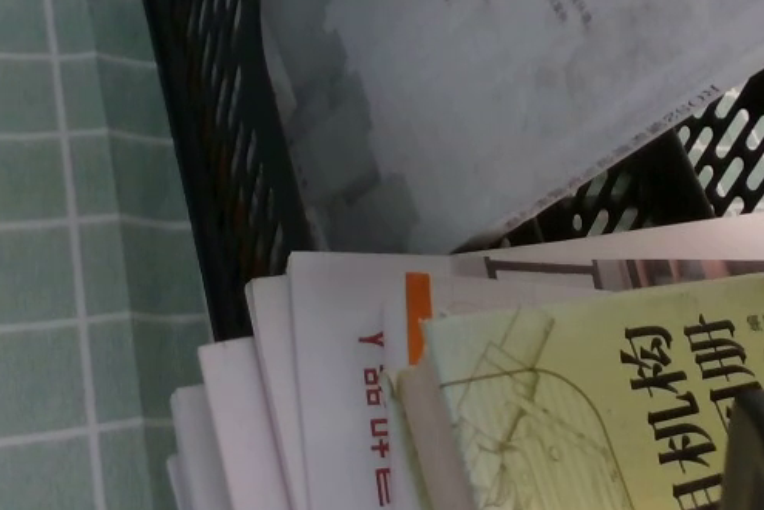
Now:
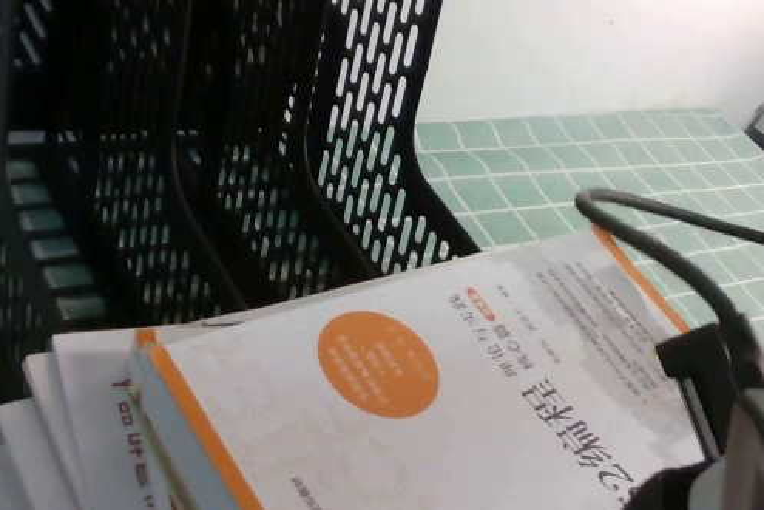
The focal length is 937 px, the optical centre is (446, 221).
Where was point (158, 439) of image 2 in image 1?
[418, 460]
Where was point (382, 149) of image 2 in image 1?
hidden
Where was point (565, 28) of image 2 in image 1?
out of view
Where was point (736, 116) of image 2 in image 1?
out of view
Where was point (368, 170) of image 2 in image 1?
hidden
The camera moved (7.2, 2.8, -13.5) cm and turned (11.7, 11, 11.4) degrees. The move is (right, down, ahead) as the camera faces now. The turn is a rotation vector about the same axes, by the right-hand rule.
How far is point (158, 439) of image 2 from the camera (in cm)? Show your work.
In image 1: (418, 460)
Lens distortion: small
With the camera's turn undone = (418, 460) rotated by (-11.7, -11, -11.4) degrees = (299, 705)
Shift in y = 705 - 439 = 266 px
Pixels from centre = 705 - 221 = 484 px
Depth = (focal length * move down - pixels from centre * move ahead) / shift = (937 * 2.8 - 484 * (-13.5)) / 266 = (2623.6 - (-6534)) / 266 = 9157.6 / 266 = 34.4 cm
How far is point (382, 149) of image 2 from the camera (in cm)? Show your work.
In image 1: hidden, so can't triangulate
Estimated depth ~ 61.9 cm
